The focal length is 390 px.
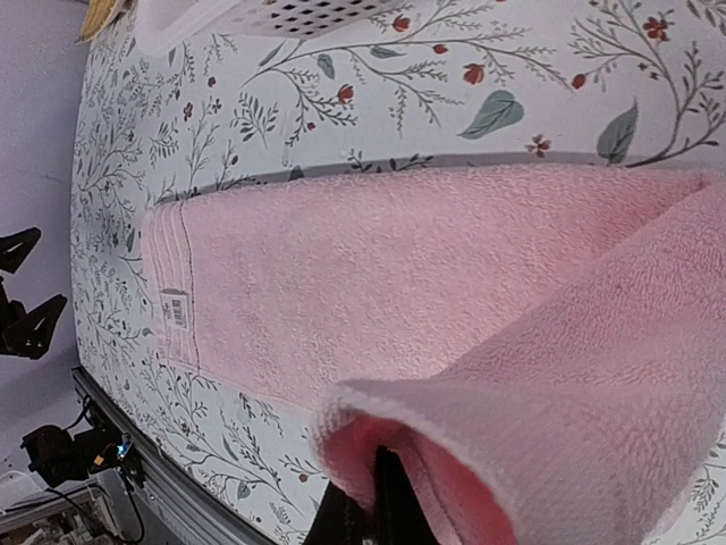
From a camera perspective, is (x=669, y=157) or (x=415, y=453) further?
(x=669, y=157)

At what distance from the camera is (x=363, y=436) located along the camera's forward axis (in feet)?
0.265

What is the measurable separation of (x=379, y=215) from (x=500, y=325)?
82 millimetres

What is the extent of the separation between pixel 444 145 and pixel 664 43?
124 millimetres

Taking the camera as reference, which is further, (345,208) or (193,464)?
(193,464)

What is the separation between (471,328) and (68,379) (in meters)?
0.810

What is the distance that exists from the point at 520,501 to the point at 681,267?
97 millimetres

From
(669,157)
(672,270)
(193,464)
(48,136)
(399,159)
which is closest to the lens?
(672,270)

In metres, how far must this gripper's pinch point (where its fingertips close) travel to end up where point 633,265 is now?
0.107

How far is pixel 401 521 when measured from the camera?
62mm

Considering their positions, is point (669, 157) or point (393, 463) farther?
point (669, 157)

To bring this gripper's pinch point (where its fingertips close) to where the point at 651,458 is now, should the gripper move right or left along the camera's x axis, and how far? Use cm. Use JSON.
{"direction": "right", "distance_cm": 6.8}

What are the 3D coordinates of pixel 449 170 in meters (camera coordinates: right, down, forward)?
(0.041, -0.048, 0.182)

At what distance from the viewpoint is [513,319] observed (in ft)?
0.544

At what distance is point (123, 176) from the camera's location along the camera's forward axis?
38.2 cm

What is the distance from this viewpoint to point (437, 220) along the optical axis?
0.600ft

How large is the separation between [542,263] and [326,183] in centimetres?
12.4

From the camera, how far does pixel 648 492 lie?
0.066m

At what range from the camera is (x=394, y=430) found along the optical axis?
8.5cm

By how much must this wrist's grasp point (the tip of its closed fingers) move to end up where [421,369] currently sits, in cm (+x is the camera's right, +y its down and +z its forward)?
(2.8, -0.1, 10.0)

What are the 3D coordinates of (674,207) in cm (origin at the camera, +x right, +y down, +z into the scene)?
(12.0, -2.4, 11.6)

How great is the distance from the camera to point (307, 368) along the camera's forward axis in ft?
0.770

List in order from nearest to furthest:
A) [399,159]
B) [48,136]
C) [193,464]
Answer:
[399,159]
[193,464]
[48,136]

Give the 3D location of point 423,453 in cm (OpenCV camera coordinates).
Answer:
(1.4, 4.5, 8.7)

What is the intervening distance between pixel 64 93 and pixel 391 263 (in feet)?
2.315

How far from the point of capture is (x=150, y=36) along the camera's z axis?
5.64 inches

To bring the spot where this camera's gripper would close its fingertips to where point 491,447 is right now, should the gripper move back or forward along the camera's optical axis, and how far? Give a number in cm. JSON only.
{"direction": "back", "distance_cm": 1.9}
